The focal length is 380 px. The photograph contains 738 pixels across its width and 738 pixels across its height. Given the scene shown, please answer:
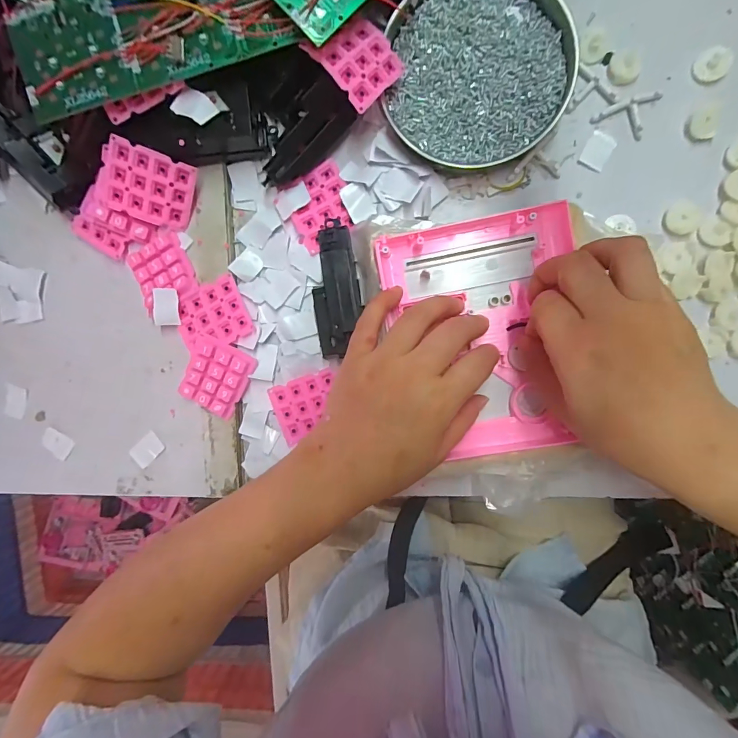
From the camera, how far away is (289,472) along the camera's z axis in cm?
24.1

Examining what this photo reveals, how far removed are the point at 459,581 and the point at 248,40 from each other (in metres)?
0.399

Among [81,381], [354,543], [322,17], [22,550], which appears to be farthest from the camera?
[22,550]

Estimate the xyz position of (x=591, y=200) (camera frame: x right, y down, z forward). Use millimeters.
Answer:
(171, -129, 293)

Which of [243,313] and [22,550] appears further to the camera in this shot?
[22,550]

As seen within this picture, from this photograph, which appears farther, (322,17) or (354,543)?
(354,543)

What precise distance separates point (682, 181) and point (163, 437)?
0.457m

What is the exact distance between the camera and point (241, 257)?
0.314 m

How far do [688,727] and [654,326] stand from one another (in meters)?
0.207

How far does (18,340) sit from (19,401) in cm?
5.5

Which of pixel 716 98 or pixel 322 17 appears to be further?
pixel 716 98

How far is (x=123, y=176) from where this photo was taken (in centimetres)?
28.3

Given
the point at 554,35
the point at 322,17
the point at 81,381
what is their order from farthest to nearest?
the point at 81,381, the point at 554,35, the point at 322,17

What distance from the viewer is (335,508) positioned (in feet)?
0.749

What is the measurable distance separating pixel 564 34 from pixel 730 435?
0.284 m

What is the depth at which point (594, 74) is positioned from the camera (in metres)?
0.282

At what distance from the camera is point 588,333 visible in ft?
0.665

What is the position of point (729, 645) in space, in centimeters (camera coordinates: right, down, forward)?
(45.8, 35.2, 48.6)

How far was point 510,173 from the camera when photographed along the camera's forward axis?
0.290 meters

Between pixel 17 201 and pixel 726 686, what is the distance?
3.137 ft

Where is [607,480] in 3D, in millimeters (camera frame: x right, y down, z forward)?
(188, 88, 301)

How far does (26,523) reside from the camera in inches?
39.20

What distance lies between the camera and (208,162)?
0.307 metres
